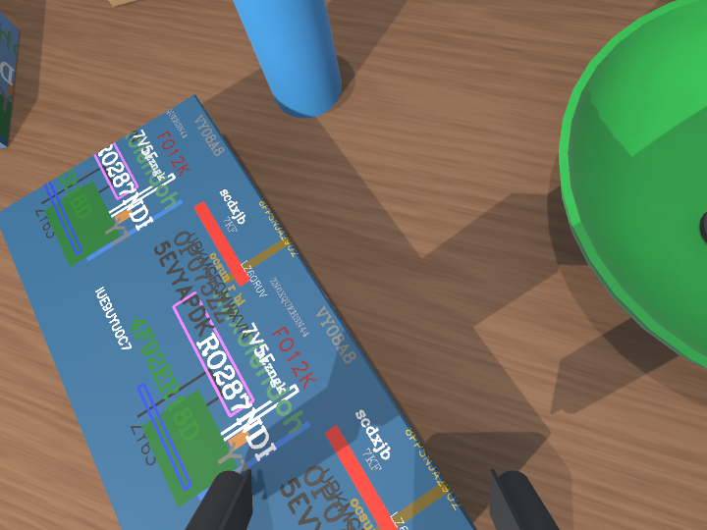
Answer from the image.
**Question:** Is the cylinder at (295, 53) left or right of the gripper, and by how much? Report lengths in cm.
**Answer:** 2.9 centimetres to the left

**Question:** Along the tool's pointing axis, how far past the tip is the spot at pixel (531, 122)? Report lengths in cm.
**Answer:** about 8.4 centimetres

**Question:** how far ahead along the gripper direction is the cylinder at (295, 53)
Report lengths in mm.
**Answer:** about 57 millimetres

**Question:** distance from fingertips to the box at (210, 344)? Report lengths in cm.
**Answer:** about 7.1 centimetres

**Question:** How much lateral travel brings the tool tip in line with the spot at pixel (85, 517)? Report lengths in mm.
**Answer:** 109 millimetres to the left

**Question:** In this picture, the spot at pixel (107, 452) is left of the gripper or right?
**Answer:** left

